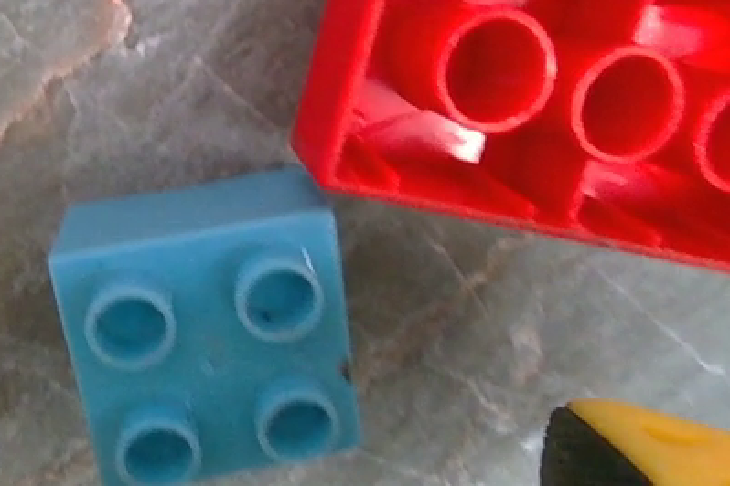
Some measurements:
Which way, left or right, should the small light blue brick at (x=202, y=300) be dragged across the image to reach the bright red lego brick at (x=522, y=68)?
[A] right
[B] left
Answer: A
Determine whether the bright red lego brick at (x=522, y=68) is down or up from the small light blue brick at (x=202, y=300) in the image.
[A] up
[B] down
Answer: A
